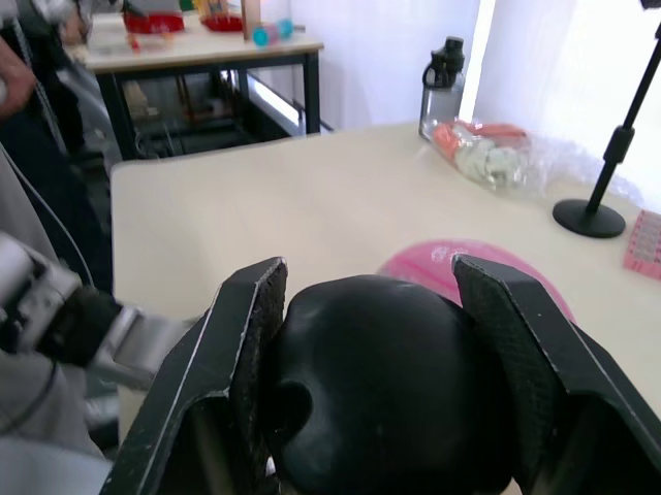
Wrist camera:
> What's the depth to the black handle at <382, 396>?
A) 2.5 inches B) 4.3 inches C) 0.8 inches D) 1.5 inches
A)
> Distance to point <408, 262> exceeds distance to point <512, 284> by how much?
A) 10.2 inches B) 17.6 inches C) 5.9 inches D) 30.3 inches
A)
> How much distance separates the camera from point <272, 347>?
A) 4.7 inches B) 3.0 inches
B)
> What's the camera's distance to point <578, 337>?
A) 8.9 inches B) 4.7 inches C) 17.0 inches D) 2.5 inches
D)
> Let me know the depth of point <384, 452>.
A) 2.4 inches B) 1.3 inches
A)
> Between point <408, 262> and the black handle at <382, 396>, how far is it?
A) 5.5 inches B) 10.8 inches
B)
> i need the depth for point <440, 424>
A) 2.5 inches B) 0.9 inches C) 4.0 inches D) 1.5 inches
A)
